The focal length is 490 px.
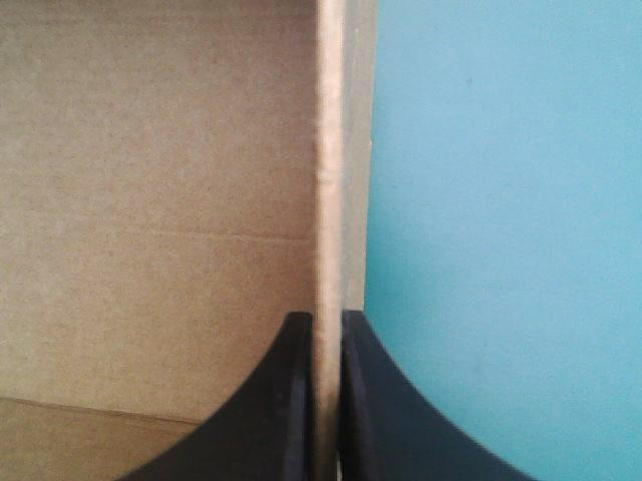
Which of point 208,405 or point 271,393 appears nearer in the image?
point 271,393

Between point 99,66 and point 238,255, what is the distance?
86mm

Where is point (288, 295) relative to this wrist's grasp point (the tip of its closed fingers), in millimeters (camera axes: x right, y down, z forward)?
(-14, -2, 69)

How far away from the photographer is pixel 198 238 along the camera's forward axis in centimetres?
19.2

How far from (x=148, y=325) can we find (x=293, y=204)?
0.077m

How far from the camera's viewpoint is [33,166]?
0.193m

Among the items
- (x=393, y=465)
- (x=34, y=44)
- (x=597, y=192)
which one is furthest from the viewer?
(x=597, y=192)

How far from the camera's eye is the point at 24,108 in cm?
18.9

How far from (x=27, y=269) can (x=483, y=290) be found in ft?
0.698

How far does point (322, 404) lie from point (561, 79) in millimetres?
228

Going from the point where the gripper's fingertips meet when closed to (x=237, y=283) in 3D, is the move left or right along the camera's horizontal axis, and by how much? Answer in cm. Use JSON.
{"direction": "left", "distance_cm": 3.4}

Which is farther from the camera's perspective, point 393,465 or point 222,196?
point 222,196

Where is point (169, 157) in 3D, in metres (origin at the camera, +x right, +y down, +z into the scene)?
(-0.057, -0.022, 0.187)

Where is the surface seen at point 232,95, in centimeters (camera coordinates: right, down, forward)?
(-3.2, -4.4, 18.0)

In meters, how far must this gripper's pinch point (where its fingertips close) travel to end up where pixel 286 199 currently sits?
0.075

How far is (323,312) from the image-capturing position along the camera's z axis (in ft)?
0.304

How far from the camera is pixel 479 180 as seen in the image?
0.852ft

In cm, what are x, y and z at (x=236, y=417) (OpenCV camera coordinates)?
(-1.3, 3.0, 7.5)

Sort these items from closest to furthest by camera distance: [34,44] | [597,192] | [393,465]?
[393,465] < [34,44] < [597,192]

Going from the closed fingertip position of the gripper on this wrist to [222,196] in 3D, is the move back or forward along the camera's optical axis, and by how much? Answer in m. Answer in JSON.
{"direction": "forward", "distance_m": 0.066}

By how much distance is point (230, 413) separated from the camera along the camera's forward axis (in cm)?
7.6

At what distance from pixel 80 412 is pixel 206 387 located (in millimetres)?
53

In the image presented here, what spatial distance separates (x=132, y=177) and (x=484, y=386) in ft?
0.667

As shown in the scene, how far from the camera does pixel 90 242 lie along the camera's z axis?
19.6 cm

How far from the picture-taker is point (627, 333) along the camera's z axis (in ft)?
0.843

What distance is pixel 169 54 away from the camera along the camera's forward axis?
18.0 cm
